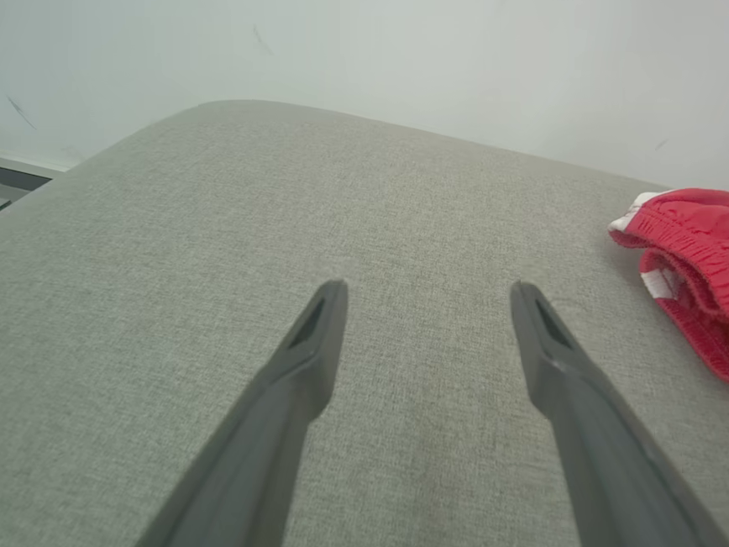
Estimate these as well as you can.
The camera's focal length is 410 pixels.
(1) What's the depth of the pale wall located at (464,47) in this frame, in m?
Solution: 0.518 m.
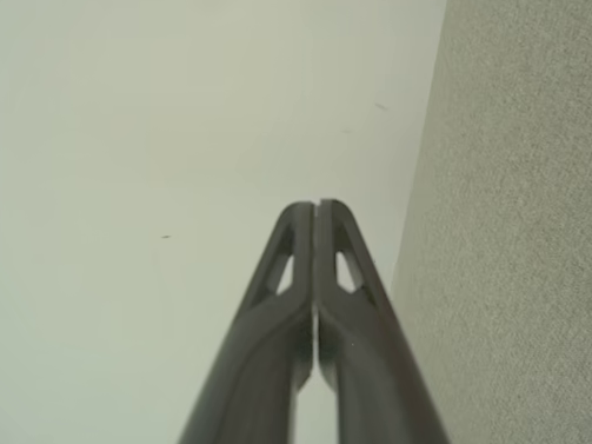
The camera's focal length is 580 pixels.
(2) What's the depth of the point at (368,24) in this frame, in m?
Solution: 0.509 m.
